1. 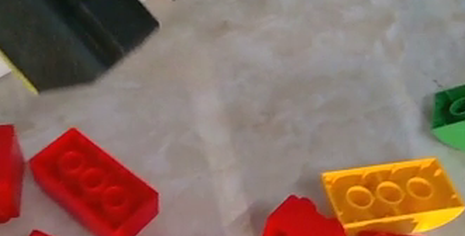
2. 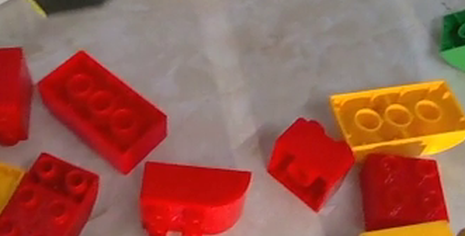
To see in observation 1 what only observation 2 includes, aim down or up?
down

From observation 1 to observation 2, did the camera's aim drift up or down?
down

